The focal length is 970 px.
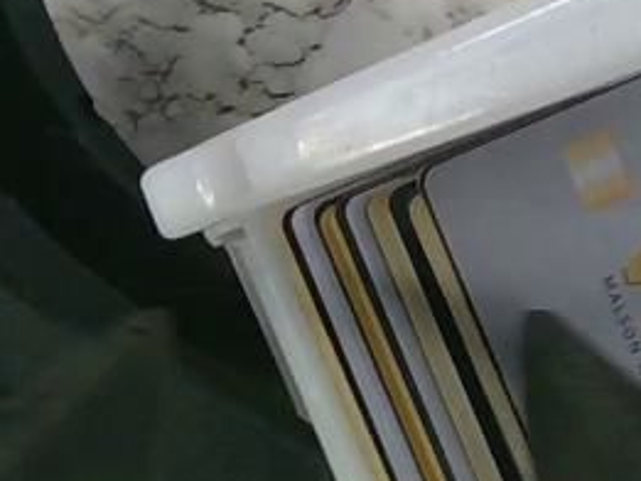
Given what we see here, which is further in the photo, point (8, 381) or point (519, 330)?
point (8, 381)

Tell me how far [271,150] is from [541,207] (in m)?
0.041

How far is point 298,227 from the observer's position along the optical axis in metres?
0.136

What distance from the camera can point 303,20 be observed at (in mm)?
205

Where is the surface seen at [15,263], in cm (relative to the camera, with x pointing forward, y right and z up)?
(15.7, -4.8, -0.4)

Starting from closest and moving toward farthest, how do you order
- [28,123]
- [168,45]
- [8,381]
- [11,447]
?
[11,447] < [8,381] < [28,123] < [168,45]

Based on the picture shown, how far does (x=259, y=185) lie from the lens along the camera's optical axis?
12.7 cm

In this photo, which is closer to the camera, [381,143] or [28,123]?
[381,143]

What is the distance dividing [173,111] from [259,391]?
8.5 cm

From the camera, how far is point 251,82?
21.9 centimetres

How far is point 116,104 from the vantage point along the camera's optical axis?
24.8 cm

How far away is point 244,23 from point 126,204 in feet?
0.162

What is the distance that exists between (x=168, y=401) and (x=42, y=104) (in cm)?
7.8

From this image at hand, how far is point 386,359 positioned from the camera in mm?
142

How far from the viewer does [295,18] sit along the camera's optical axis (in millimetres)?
206

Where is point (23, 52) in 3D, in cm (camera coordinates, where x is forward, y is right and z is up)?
(19.1, -5.8, 3.7)

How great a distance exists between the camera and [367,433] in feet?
0.480

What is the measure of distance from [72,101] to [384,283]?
0.302 ft

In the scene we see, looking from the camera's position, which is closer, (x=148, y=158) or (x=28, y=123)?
(x=28, y=123)

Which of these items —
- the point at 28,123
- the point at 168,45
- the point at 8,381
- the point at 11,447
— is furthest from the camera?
the point at 168,45

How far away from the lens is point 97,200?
201 millimetres

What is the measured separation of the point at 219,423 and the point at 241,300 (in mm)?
38

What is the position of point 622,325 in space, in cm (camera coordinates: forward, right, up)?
(14.0, 4.5, -1.2)
